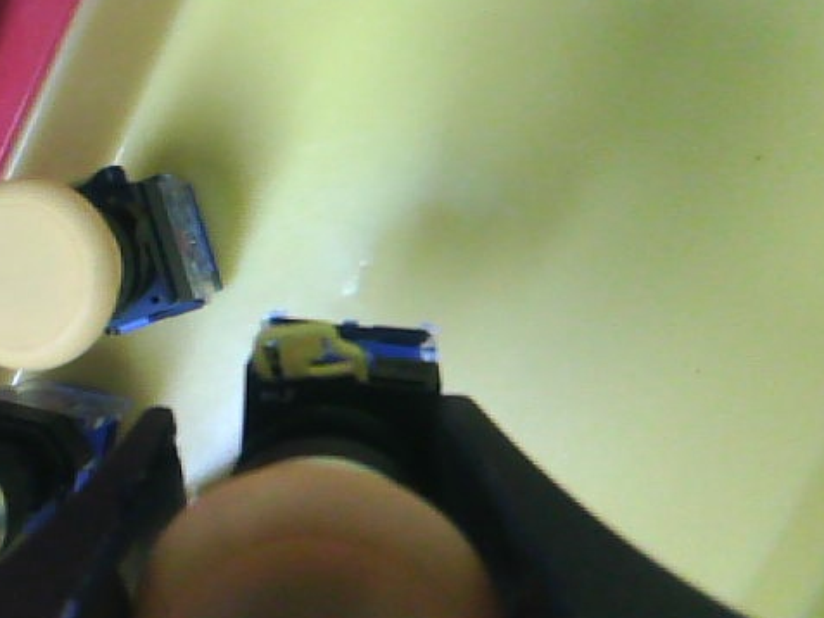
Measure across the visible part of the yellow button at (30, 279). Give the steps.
True size ≈ 3.7 cm
Opposite edges: (30, 180), (30, 368)
Size in the image = 368 - 180 = 188 px
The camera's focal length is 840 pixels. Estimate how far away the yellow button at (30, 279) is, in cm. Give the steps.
Distance = focal length × true size / size in the image = 840 × 3.7 / 188 = 16.5 cm
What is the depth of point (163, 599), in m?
0.078
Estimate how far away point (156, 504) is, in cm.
9.2
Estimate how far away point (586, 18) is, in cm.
21.7
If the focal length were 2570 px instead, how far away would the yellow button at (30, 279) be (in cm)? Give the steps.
Distance = focal length × true size / size in the image = 2570 × 3.7 / 188 = 50.6 cm
